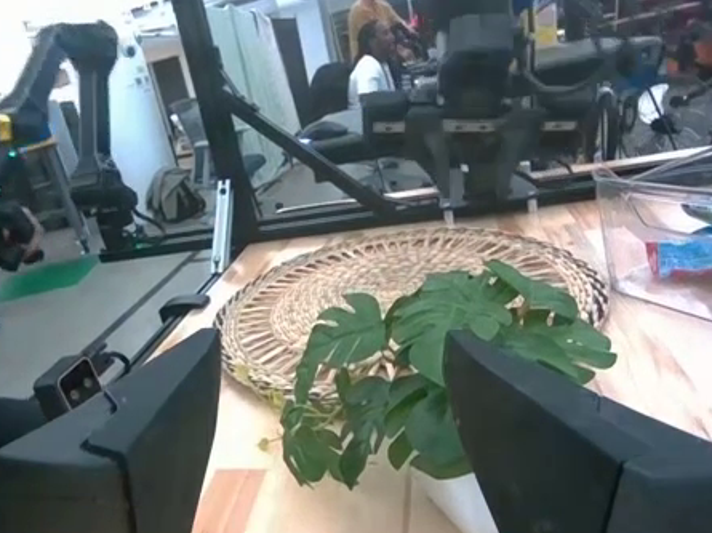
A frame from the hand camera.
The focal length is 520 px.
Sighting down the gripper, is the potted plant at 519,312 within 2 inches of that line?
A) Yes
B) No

B) No

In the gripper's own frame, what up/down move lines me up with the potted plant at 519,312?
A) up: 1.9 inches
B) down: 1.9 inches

B) down: 1.9 inches

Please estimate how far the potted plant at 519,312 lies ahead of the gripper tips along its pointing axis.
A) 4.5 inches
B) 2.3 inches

A) 4.5 inches

